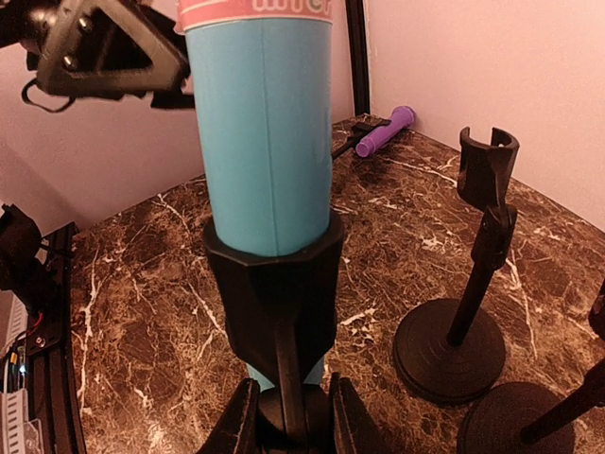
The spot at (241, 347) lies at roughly 9.2 centimetres from the camera.
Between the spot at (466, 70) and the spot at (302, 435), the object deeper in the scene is the spot at (466, 70).
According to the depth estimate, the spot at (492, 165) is 16.8 centimetres from the camera.
